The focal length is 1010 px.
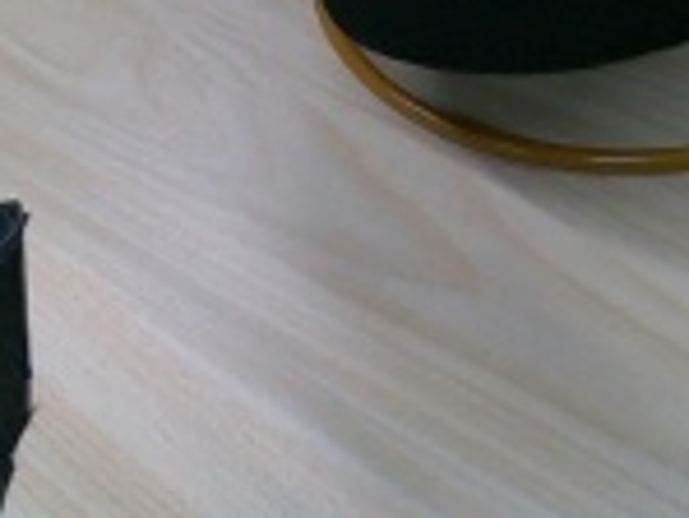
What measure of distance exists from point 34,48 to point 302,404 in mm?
140

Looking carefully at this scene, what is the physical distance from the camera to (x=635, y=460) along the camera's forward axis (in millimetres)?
191

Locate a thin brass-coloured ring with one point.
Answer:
(658, 131)

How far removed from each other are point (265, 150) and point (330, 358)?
0.203 ft

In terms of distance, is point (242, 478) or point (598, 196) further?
point (598, 196)

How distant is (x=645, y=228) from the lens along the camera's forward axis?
0.222 m

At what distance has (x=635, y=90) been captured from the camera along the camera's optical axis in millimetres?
247

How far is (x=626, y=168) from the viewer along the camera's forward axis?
231 millimetres

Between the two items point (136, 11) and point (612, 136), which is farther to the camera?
point (136, 11)

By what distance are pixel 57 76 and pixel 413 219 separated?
0.110m

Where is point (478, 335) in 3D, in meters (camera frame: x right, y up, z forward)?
(0.027, -0.015, 0.209)

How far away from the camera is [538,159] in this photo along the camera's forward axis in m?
0.234

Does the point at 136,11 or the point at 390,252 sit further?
the point at 136,11

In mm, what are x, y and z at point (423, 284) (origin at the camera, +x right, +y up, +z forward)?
(16, -5, 218)

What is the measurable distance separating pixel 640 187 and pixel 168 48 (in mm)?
129

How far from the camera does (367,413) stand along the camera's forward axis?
0.201 meters

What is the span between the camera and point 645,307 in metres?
0.210

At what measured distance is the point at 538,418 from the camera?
0.197 meters
